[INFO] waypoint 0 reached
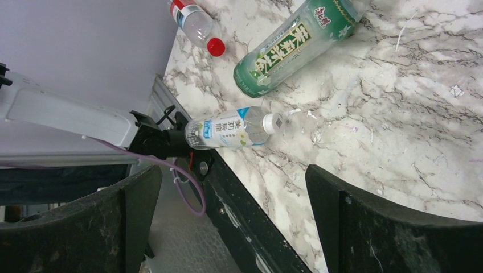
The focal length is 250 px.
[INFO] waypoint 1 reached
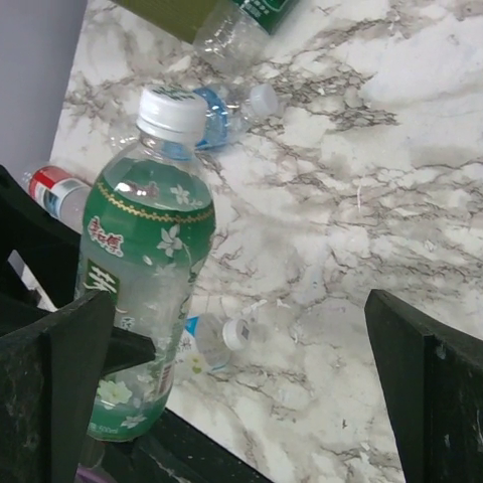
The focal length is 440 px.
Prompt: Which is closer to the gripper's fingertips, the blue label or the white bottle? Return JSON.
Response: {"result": "white bottle"}

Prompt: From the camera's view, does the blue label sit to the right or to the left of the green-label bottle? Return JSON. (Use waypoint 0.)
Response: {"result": "left"}

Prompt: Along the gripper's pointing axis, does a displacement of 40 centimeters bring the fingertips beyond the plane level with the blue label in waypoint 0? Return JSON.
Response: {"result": true}

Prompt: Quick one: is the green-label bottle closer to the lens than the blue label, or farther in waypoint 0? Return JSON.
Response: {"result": "closer"}

